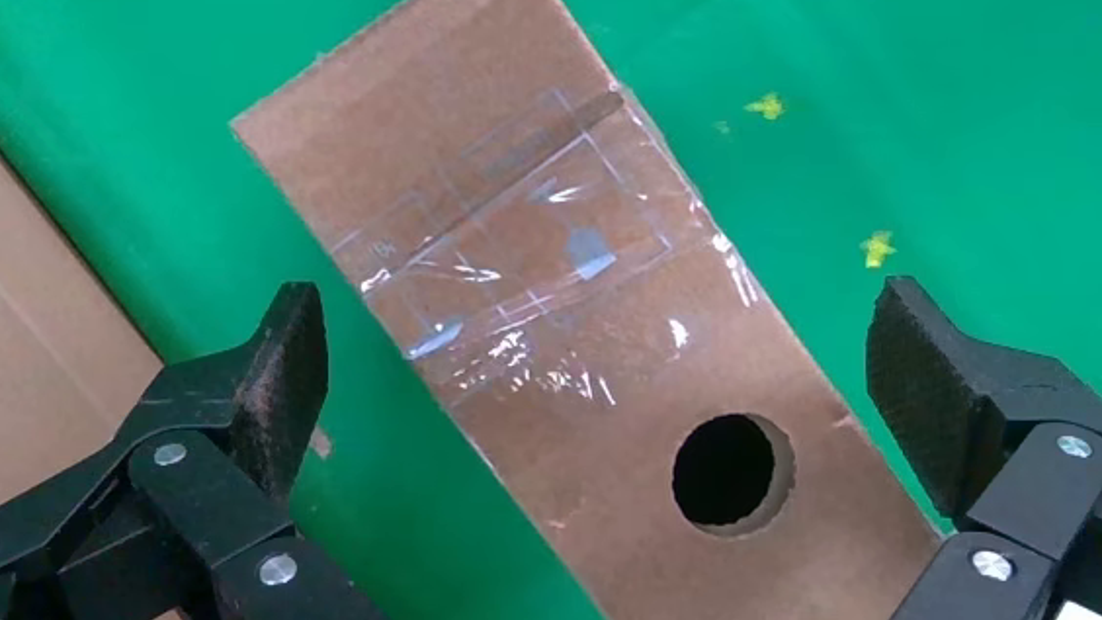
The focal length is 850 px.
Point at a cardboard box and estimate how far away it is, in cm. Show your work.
Location: (462, 153)
Opposite edges: (477, 444), (736, 251)
Size in pixels = sqrt((736 - 477)**2 + (444 - 251)**2) = 323 px
Actual size ~ 5.0 cm
Distance = focal length * actual size / size in pixels = 850 * 5.0 / 323 = 13.2 cm
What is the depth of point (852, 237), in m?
0.373
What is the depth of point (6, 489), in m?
0.226
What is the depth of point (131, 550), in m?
0.099
